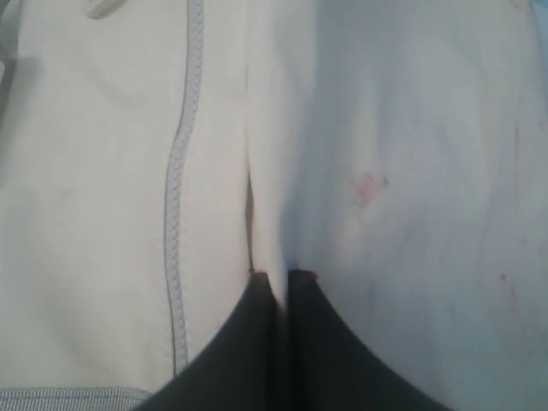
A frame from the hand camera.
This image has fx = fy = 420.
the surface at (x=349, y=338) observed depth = 8.2 cm
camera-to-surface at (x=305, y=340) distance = 8.3 cm
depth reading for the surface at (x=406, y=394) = 6.4 cm
